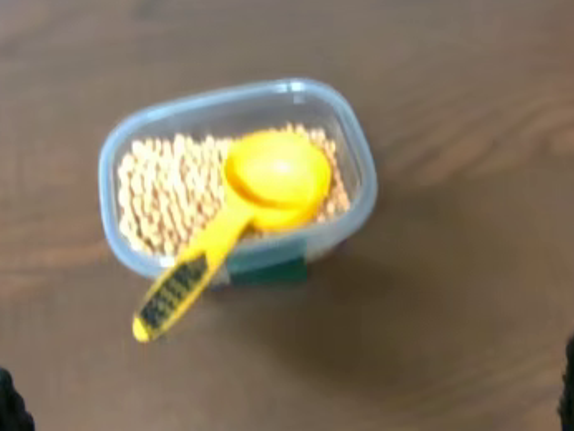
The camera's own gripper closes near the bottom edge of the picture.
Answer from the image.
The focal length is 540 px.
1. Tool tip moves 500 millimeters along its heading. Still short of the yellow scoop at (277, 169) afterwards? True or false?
False
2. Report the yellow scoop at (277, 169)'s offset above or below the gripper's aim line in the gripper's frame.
Down by 38 millimeters
